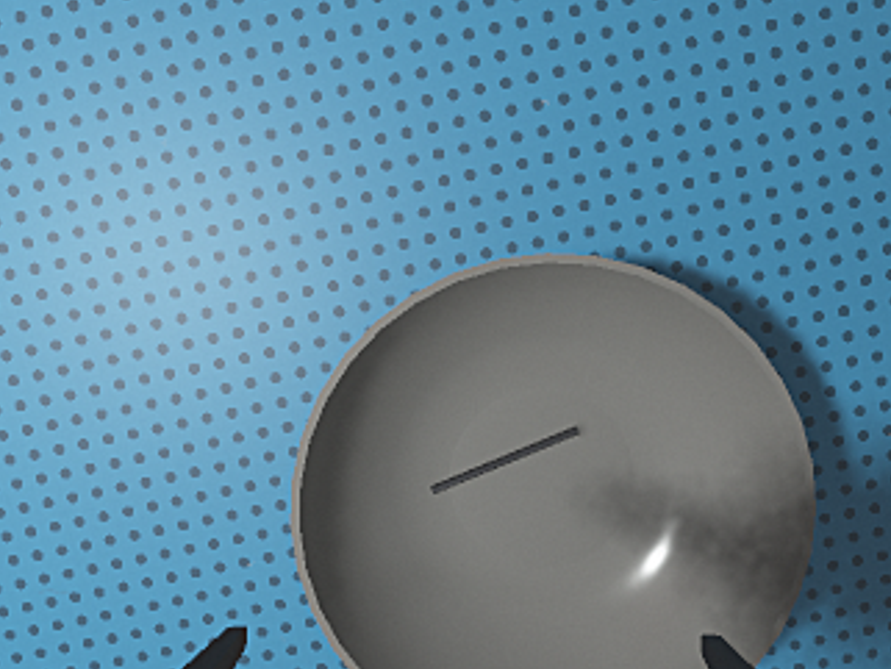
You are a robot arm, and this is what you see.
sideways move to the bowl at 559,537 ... 3.3 cm right
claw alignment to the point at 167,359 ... 12.1 cm left and 3.4 cm up
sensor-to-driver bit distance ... 28.3 cm
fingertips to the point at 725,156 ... 9.5 cm right, 11.2 cm up and 15.0 cm forward
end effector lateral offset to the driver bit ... 1.1 cm right
